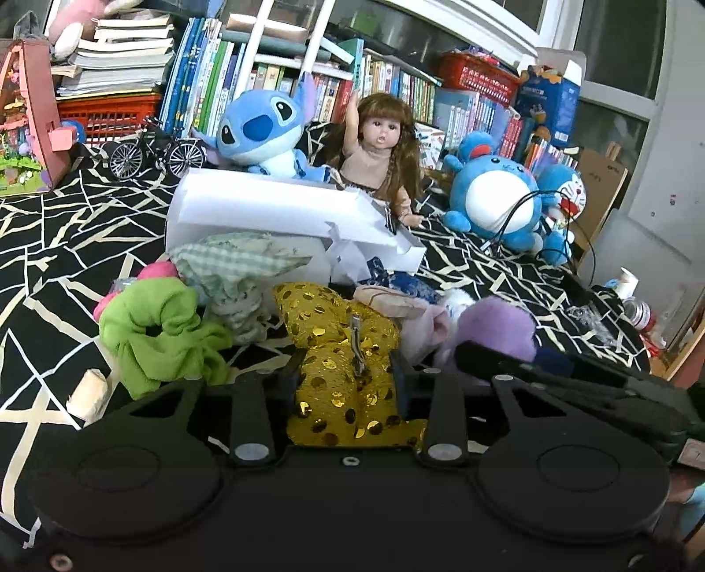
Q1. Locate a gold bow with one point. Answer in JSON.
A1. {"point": [348, 348]}

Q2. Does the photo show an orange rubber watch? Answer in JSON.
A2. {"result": false}

